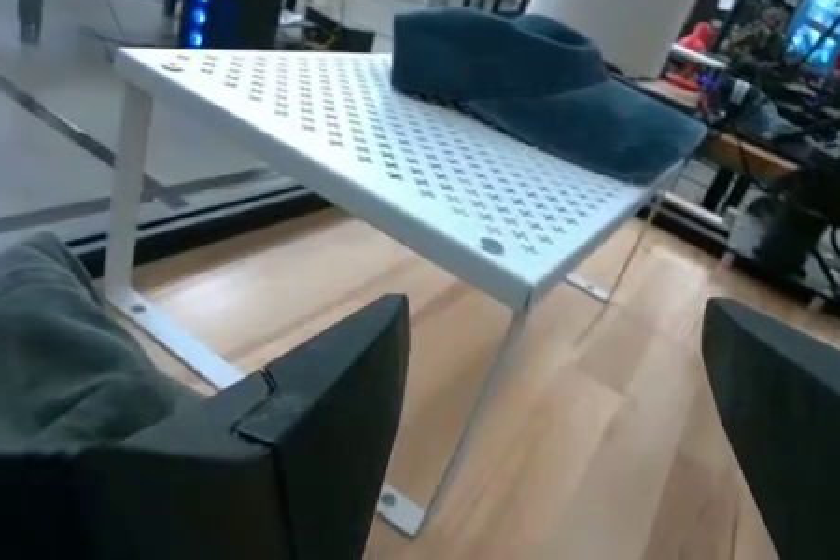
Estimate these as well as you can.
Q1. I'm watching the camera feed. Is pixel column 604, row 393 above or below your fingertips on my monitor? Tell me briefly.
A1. In the photo, pixel column 604, row 393 is below the fingertips.

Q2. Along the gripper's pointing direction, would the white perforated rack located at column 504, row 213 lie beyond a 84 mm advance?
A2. Yes

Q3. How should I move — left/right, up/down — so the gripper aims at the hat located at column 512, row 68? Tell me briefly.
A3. That's 5 mm to the left and 22 mm up.

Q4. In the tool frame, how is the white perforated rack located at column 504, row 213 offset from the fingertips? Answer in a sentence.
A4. Shift 10 mm to the left, 27 mm down and 150 mm forward.

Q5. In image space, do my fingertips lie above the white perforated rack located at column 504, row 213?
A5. No.

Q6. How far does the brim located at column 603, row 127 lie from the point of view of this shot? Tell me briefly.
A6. Roughly 375 mm.

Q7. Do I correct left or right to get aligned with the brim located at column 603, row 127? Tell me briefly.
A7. I'm going with right.

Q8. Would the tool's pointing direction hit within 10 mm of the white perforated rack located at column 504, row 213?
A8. No

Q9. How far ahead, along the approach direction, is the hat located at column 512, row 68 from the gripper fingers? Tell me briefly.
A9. About 288 mm along the axis.

